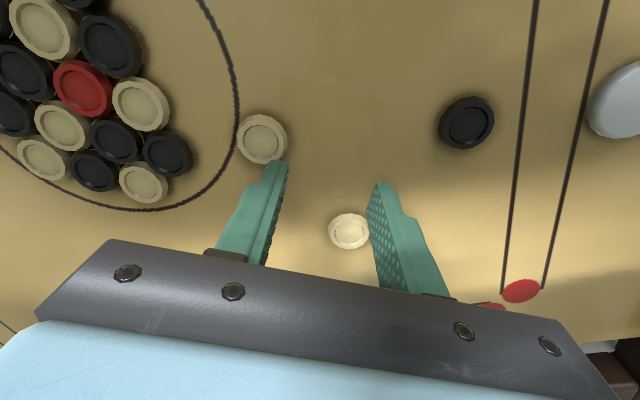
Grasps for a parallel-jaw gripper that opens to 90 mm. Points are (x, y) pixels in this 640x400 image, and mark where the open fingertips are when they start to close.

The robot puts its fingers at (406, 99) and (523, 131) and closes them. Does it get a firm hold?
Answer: Yes

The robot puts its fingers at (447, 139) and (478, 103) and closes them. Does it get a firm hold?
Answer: No

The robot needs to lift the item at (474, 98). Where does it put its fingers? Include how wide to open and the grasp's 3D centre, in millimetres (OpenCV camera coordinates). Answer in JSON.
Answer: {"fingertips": [[430, 157], [499, 80]], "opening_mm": 53, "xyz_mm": [83, -45, 165]}

